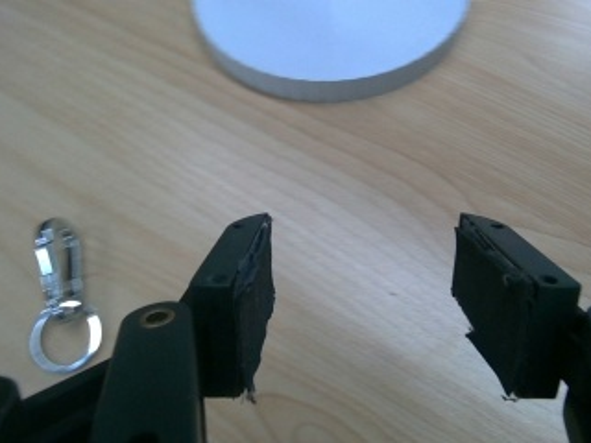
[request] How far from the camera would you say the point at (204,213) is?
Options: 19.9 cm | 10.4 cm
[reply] 19.9 cm
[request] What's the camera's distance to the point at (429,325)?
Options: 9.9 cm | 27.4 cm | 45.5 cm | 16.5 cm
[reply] 16.5 cm
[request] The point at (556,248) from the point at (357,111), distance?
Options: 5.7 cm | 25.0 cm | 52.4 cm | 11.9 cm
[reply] 11.9 cm
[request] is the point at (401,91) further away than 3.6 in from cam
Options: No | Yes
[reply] Yes
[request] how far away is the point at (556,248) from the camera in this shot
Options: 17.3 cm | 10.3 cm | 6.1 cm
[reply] 17.3 cm
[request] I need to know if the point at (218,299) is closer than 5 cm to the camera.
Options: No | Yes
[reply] No
